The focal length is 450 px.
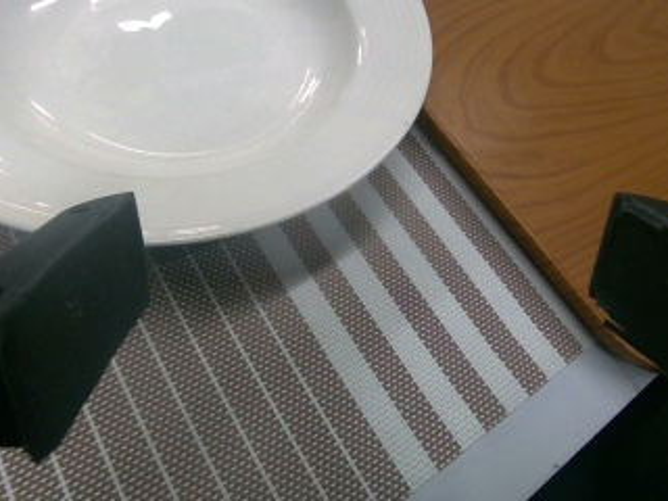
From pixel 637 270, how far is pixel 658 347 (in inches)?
0.53

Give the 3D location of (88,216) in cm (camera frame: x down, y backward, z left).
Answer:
(-0.6, -7.6, 4.1)

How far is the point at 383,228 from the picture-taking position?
0.619 feet

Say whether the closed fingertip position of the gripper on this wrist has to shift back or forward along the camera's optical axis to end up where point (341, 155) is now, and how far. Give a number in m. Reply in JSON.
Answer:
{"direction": "forward", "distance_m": 0.053}

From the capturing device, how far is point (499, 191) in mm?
202

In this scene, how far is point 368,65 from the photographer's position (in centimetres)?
18.6

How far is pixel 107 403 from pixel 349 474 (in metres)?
0.081

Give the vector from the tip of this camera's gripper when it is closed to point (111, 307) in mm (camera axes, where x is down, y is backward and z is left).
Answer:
(14, 30, 44)

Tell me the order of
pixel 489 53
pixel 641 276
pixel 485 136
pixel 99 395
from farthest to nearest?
pixel 489 53
pixel 485 136
pixel 99 395
pixel 641 276

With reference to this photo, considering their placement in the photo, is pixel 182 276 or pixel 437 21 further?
pixel 437 21

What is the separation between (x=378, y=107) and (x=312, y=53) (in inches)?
2.20

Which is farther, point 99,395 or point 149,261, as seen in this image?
point 149,261

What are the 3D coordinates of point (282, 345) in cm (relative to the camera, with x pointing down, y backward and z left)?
(3.4, -16.2, 1.8)

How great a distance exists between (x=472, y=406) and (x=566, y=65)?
19.0 cm

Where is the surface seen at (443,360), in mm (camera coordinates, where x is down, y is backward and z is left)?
(41, -169, -41)

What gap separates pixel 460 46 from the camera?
0.236 metres

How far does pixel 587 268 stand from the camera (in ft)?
0.631

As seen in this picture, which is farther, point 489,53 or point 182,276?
point 489,53

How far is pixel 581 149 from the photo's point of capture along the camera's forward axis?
219 millimetres

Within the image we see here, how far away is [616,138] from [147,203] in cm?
22.1

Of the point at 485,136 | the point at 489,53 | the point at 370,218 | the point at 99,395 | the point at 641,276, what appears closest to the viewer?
the point at 641,276

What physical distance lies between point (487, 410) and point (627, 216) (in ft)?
0.350

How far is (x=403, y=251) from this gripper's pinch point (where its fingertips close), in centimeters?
8.1

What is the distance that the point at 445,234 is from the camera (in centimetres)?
19.2

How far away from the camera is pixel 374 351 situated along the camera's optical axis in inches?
6.53

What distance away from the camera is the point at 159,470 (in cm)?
13.9

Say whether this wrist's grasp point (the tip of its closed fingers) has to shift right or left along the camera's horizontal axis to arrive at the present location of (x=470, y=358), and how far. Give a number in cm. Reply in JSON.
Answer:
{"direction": "right", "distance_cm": 4.6}
